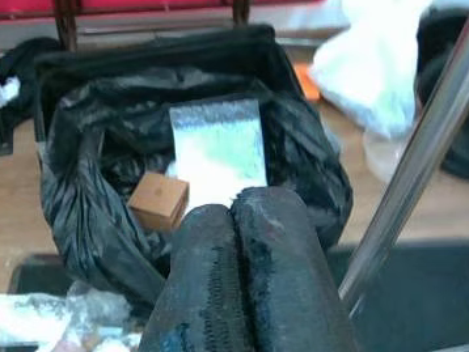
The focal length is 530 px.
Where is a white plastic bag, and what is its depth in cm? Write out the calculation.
Position in the image: (363, 70)
Edges: (321, 46), (416, 60)
Span in the image = sqrt((416 - 321)^2 + (60 - 46)^2) = 96 px
True span: about 20.2 cm
Depth = focal length * true span / span in the image = 530 * 20.2 / 96 = 111.5 cm
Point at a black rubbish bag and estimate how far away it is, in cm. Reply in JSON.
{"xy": [104, 132], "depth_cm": 86.9}
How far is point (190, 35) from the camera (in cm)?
94.8
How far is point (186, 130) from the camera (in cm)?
91.2
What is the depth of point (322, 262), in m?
0.08
